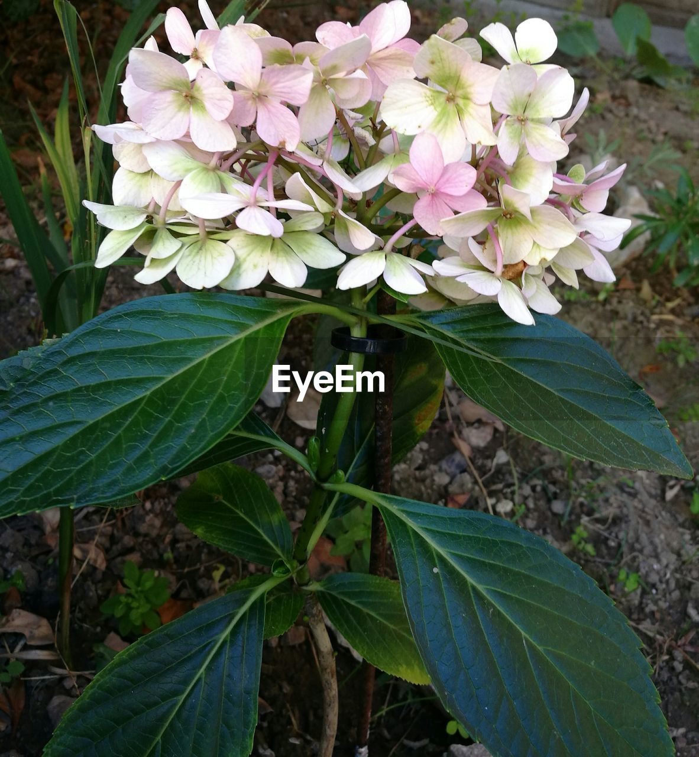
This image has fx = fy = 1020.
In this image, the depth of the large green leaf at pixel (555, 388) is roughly 50.5 cm.
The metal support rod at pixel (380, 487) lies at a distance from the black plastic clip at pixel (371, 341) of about 12.3 cm.
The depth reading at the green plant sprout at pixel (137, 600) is 70.2 cm.
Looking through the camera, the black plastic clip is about 50.0 cm away.
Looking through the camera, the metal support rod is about 59.3 cm away.
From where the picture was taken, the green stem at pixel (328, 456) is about 54.1 cm away.
